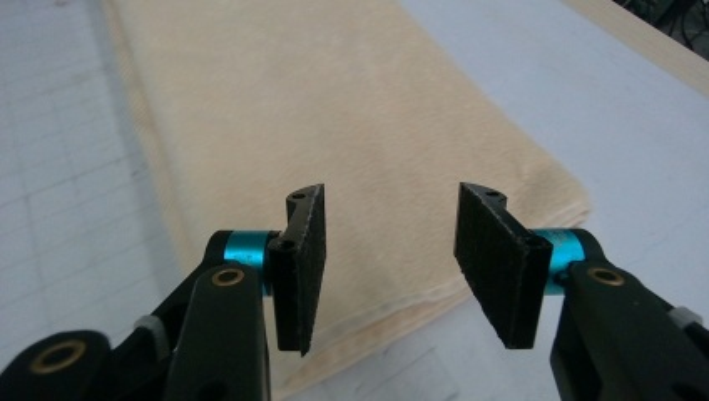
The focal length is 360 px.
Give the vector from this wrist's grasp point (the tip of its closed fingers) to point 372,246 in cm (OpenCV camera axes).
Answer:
(0.0, 1.7, 7.3)

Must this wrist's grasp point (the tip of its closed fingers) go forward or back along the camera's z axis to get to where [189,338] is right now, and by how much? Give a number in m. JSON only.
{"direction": "back", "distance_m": 0.057}

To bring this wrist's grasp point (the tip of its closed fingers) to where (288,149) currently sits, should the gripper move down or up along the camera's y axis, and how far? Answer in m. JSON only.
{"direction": "up", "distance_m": 0.036}

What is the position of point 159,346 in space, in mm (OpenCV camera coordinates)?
(-34, 26, 64)

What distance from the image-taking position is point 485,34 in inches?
10.81

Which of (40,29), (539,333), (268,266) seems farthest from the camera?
(40,29)

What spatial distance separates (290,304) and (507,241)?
48 mm

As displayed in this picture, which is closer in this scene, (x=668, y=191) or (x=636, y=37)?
(x=668, y=191)

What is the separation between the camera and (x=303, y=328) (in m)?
0.079

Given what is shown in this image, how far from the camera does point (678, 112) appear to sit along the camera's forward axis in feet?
0.793

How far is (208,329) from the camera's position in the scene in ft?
0.187

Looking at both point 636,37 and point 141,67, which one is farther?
point 636,37

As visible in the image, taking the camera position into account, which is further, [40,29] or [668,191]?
[40,29]

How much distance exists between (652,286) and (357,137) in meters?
0.173

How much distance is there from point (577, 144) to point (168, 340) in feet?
0.793

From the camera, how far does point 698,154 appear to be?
22.4 cm

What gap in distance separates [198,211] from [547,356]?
183 millimetres

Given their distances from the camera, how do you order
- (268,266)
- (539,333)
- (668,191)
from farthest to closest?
1. (668,191)
2. (539,333)
3. (268,266)

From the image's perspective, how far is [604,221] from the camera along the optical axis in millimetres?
198

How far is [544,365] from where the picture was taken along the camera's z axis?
16.1 centimetres

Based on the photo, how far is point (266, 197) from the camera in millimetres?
197

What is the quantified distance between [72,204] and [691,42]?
1.860 metres

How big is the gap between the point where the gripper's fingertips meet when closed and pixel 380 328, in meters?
0.075

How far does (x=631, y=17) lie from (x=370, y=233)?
0.304 m

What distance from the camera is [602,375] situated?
55 millimetres

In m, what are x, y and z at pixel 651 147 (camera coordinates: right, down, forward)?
(0.186, -0.033, 0.226)

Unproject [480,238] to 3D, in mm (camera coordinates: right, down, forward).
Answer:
(32, 10, 92)
